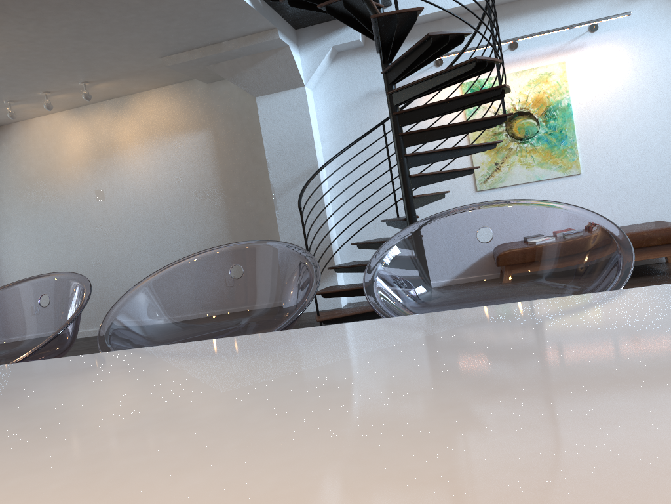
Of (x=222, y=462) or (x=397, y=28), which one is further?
(x=397, y=28)

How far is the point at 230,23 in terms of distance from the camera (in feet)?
18.0

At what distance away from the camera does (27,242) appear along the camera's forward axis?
7.93m

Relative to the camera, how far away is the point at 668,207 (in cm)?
607

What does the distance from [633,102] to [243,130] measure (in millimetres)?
4346

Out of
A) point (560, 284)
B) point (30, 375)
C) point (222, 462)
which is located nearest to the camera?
point (222, 462)

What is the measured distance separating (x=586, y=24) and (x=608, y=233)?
5.58 metres

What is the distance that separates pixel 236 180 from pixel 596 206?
4141 millimetres

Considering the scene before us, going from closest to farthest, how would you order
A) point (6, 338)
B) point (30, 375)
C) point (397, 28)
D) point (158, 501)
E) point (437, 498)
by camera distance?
point (437, 498)
point (158, 501)
point (30, 375)
point (6, 338)
point (397, 28)

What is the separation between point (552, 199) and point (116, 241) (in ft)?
17.7

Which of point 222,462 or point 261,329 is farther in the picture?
point 261,329

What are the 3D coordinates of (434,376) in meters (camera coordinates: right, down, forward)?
(0.10, 0.13, 0.60)

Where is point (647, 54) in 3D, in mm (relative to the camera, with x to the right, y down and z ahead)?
(3212, -2026, 5978)

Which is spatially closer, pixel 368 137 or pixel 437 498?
pixel 437 498

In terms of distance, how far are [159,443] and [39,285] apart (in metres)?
1.38

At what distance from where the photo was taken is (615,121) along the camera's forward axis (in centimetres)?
611

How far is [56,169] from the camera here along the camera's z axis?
25.3ft

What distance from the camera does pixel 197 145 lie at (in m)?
7.22

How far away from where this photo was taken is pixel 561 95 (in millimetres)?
6195

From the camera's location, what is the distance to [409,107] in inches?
259

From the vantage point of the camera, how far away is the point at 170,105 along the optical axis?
7.25m

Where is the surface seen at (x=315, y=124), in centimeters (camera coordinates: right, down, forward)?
(-23, -148, 673)

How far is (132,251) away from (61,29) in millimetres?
3238
